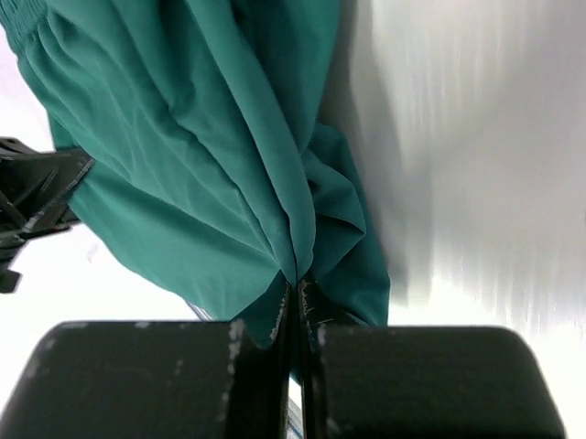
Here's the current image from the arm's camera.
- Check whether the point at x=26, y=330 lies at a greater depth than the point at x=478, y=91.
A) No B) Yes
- B)
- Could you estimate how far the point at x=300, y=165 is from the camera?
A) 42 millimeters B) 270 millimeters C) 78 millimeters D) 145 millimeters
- D)
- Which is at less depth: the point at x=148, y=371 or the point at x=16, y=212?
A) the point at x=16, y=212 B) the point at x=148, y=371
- B)
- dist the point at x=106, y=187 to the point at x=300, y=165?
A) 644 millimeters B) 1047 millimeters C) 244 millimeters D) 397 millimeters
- C)
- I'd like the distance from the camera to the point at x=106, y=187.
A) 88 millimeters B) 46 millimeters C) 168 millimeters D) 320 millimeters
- D)
